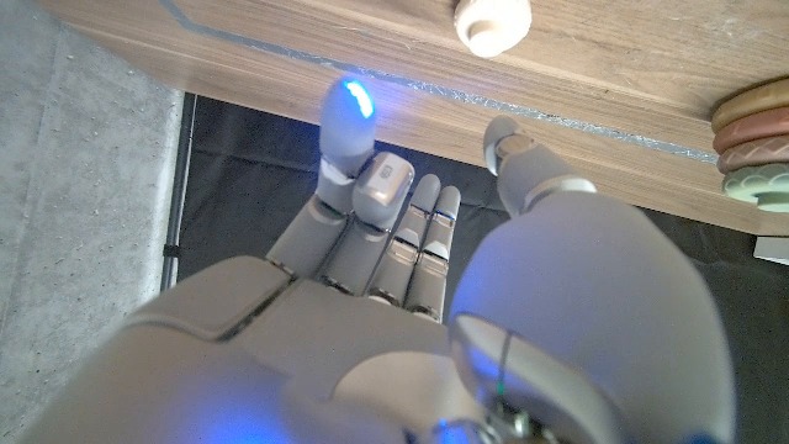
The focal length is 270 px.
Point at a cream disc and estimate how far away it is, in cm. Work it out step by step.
Position in the image: (492, 22)
Opposite edges: (455, 28), (528, 28)
Apparent size = 528 − 455 = 73 px
True size ≈ 4.8 cm
Depth = focal length × true size / apparent size = 270 × 4.8 / 73 = 17.8 cm
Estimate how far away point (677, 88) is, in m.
0.23
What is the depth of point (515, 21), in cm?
17.7
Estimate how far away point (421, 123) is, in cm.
42.1
